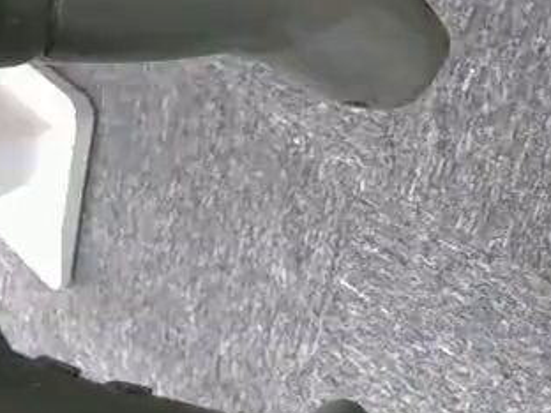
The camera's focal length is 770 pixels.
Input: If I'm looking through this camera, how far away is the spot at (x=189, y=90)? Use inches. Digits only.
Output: 39.6
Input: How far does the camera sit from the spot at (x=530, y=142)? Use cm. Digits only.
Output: 66.3
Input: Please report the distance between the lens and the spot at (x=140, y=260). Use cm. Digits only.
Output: 113.6
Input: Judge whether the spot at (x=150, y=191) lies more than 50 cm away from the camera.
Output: yep
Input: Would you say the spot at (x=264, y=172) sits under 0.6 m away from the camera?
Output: nope
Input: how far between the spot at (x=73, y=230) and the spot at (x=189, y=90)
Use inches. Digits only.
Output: 14.3
